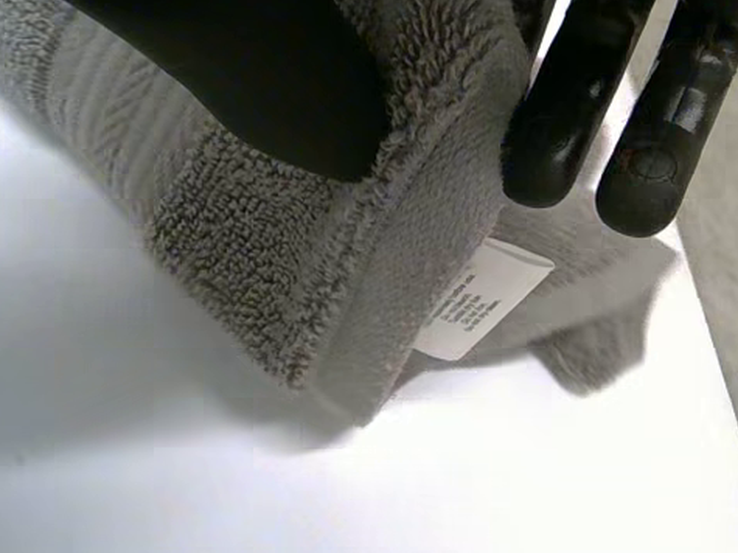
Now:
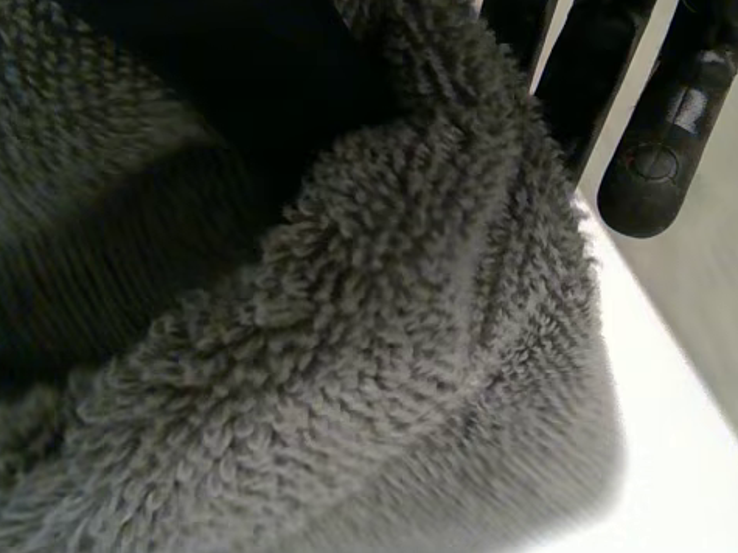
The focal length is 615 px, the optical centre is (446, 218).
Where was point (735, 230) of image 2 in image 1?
out of view
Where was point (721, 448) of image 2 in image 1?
[676, 314]
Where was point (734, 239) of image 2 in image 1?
out of view
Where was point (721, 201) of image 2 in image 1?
out of view
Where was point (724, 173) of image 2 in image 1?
out of view
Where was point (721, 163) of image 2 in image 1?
out of view
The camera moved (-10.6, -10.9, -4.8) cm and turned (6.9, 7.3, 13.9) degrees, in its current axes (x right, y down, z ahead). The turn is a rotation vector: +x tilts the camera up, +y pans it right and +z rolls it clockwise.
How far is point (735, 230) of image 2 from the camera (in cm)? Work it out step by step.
In image 1: out of view, so can't triangulate
Depth by eye ≈ 62.9 cm
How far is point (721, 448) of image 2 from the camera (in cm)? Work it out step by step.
In image 1: (676, 314)
Lens distortion: small
Without the rotation = (676, 314) rotated by (-6.9, -7.3, -13.9) degrees = (619, 337)
Parallax in y = 337 - 448 = -111 px
Pixels from centre = 337 - 218 = 119 px
Depth = (focal length × move down - pixels from centre × move ahead) / parallax = (615 × (-10.9) - 119 × (-4.8)) / (-111) = (-6703.5 - (-571.2)) / (-111) = -6132.3 / (-111) = 55.2 cm
